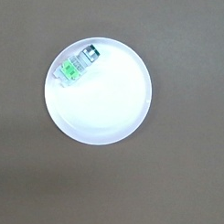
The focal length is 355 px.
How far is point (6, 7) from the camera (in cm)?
60.9
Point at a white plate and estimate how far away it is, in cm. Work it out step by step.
Pixel: (113, 110)
Endpoints: (44, 91), (152, 91)
Size in the image = 152 - 44 = 108 px
True size ≈ 18.7 cm
Depth = focal length × true size / size in the image = 355 × 18.7 / 108 = 61.5 cm
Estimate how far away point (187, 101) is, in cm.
62.5
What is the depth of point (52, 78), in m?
0.61
